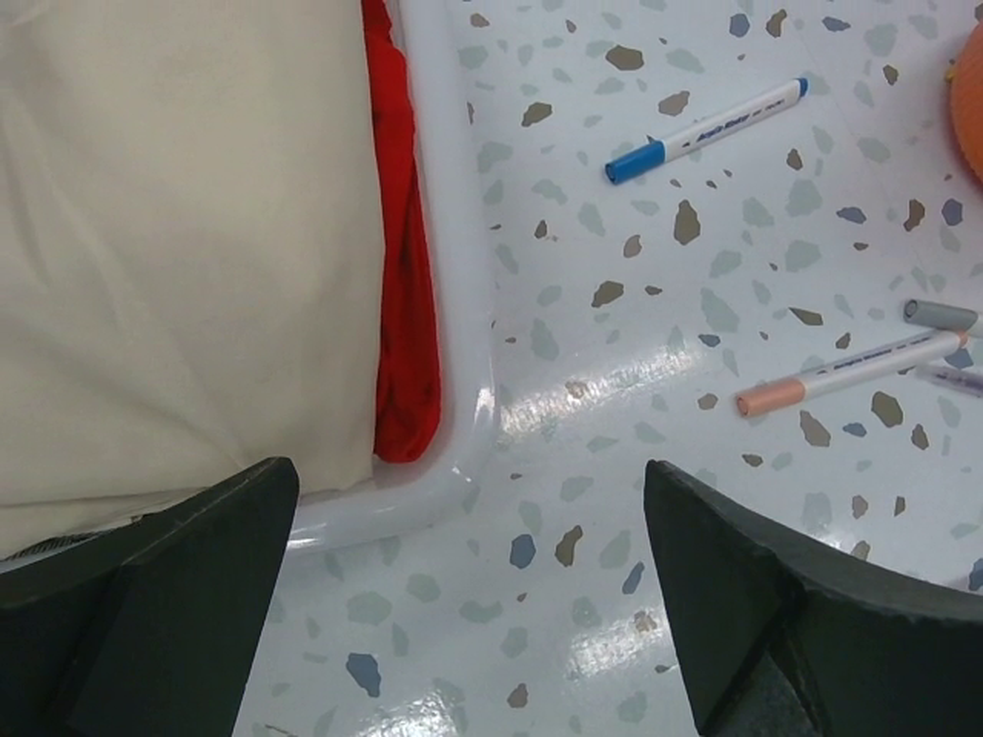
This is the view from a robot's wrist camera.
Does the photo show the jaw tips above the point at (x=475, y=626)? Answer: Yep
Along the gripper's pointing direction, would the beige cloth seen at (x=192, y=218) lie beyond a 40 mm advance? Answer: Yep
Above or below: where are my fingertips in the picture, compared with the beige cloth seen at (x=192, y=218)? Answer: Below
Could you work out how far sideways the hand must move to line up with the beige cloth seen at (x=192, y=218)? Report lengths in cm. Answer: Left: 7.7 cm
